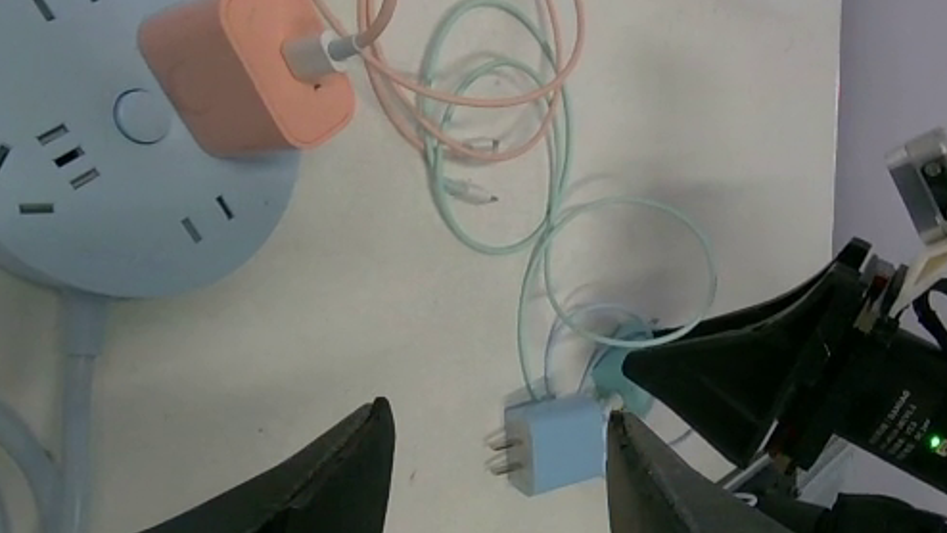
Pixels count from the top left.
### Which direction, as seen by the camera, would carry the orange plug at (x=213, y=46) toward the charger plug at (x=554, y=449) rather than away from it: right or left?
right

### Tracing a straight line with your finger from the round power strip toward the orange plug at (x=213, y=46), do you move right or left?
right

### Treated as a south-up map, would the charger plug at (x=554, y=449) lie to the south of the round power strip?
no

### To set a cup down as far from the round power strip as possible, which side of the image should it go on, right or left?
right

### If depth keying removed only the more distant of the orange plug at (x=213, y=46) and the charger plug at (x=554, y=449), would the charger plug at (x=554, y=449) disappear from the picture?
yes

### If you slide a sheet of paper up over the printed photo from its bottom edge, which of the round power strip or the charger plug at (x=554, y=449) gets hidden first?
the charger plug

